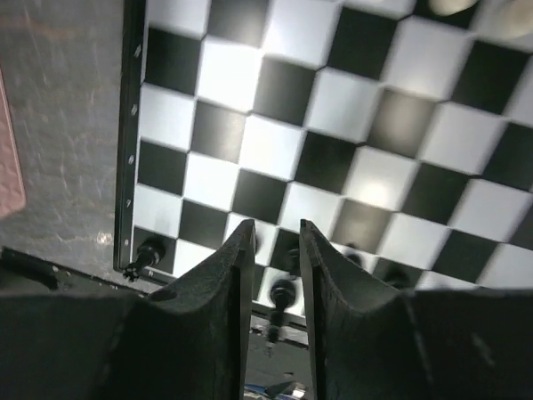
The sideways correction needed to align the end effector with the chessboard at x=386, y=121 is 6 cm to the right.
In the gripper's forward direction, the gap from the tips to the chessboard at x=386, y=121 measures 6 cm.
